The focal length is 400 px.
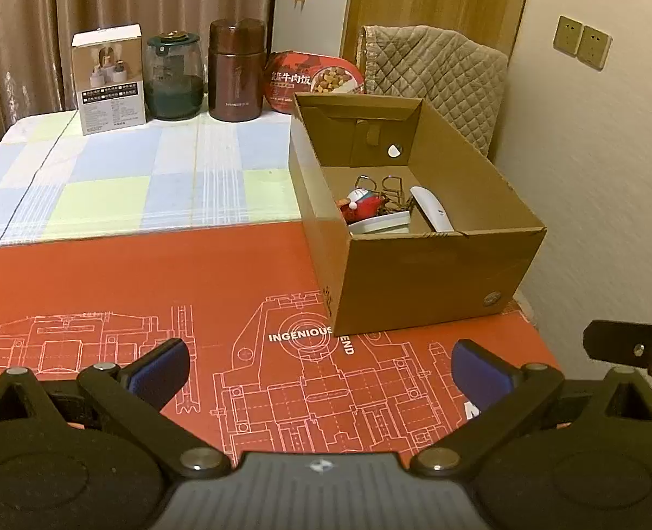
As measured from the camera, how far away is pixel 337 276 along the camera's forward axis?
37.2 centimetres

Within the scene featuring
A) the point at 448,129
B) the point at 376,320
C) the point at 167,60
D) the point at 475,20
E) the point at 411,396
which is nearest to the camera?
the point at 411,396

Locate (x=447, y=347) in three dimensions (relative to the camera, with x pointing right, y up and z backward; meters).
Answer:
(0.128, -0.089, -0.413)

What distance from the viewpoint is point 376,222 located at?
468 mm

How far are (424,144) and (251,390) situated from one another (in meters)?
0.459

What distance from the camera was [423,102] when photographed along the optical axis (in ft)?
1.961

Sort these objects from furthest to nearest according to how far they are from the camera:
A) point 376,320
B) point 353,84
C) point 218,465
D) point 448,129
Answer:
point 353,84 > point 448,129 > point 376,320 > point 218,465

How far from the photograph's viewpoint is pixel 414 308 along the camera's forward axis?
404 millimetres

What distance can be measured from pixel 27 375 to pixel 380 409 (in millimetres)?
321

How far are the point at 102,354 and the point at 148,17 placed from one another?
145.0cm

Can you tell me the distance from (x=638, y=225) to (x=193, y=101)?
0.966m

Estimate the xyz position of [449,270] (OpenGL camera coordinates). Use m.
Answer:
(0.117, -0.006, -0.373)

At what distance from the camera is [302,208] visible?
531mm

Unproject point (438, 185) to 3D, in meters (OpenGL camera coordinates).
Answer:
(0.169, 0.118, -0.586)

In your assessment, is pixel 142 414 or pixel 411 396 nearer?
pixel 142 414

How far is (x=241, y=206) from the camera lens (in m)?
0.549

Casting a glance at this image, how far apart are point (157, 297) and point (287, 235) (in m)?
0.184

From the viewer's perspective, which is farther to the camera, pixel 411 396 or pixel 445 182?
pixel 445 182

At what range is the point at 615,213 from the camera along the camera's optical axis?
2.429 ft

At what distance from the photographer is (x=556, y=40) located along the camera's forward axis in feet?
2.572

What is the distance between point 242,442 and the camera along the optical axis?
0.315 m

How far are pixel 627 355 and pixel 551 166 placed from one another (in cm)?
92.5

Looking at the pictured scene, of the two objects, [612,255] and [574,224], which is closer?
[612,255]
